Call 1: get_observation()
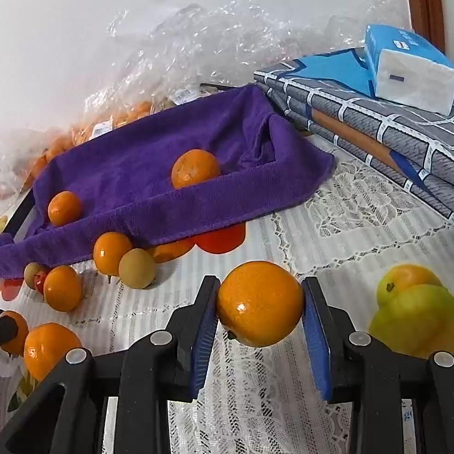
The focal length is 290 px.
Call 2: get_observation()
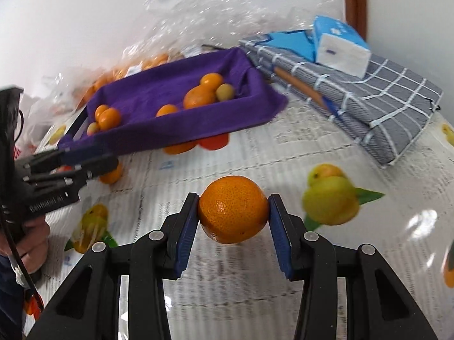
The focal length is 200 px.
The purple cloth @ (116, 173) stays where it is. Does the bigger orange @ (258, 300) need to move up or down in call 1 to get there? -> Up
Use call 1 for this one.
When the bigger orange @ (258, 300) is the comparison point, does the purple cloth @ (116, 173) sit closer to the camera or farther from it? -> Farther
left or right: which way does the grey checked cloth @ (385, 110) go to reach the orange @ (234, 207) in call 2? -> Left
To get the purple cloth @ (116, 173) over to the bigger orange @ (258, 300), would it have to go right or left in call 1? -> Right
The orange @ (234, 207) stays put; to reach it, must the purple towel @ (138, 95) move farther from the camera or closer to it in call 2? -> Closer
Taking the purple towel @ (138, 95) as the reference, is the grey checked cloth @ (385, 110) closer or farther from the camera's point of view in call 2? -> Closer
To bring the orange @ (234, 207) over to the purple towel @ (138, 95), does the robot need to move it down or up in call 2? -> Up
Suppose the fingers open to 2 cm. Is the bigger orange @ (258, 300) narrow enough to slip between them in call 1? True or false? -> False
